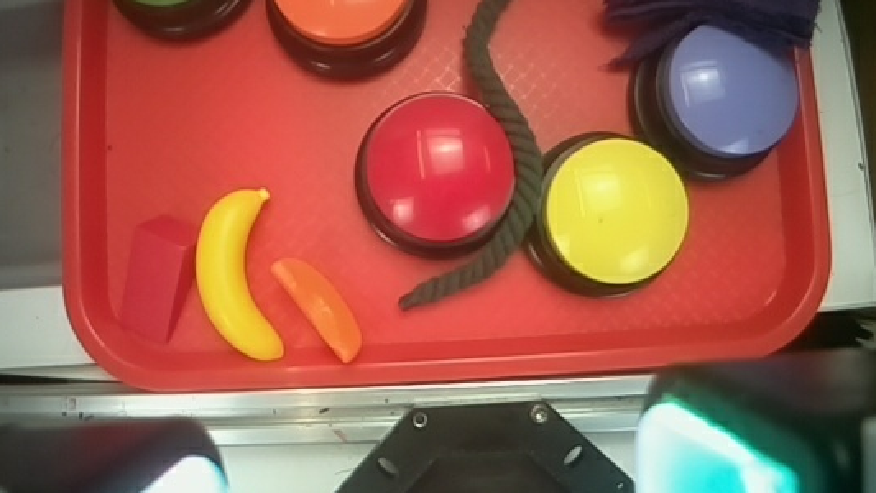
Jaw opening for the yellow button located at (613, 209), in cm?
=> I'd estimate 7.4 centimeters.
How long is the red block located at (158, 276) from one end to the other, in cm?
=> It's about 6.5 centimeters long.
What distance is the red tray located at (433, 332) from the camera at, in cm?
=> Its depth is about 29.0 centimeters.
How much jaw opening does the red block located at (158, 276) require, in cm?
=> 3.4 centimeters wide.
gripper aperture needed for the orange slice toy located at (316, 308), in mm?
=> Roughly 20 millimeters.
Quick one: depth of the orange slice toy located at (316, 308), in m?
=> Roughly 0.270 meters.
